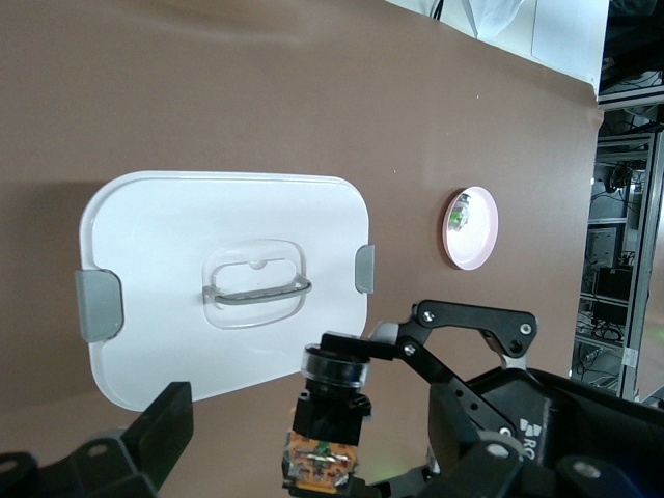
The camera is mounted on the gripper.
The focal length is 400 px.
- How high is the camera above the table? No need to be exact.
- roughly 55 cm
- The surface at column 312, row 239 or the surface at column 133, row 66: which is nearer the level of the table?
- the surface at column 133, row 66
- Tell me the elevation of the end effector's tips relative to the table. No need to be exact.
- roughly 42 cm
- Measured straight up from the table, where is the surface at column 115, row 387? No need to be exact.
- roughly 15 cm
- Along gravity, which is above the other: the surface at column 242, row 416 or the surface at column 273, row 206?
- the surface at column 273, row 206
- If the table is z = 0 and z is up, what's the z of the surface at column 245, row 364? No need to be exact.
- roughly 15 cm
